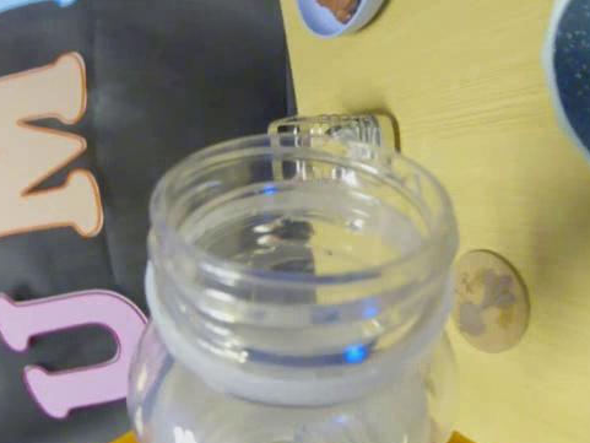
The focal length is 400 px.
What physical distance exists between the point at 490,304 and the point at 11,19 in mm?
869

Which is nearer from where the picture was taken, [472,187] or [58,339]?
[472,187]

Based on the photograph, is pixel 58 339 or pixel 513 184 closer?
pixel 513 184

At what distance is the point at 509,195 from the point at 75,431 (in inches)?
33.92

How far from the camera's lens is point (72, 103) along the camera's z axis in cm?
56.3

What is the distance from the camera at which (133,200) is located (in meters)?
0.62

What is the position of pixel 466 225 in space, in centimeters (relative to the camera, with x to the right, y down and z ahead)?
(13.7, 0.1, 30.0)

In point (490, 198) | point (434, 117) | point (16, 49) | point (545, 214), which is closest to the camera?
point (545, 214)

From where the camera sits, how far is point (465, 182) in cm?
29.4

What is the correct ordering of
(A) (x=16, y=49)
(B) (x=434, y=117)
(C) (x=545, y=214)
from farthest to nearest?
(A) (x=16, y=49) → (B) (x=434, y=117) → (C) (x=545, y=214)

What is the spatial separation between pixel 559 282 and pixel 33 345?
76.8 cm

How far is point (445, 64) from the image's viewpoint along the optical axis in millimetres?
282

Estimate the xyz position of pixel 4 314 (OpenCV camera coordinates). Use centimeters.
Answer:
(-51.5, 17.7, 55.7)

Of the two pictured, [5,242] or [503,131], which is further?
[5,242]

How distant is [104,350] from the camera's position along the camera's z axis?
24.56 inches

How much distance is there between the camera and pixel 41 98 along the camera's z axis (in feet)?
1.78

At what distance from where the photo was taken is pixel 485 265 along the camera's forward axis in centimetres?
28.6

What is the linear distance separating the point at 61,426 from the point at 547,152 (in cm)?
90.8

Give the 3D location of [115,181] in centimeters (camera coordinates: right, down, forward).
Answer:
(-28.8, -7.9, 60.3)

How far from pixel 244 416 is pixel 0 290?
69.3 centimetres

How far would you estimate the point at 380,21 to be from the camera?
340 millimetres

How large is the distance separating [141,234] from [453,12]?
566 millimetres

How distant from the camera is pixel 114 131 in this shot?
59.4 centimetres
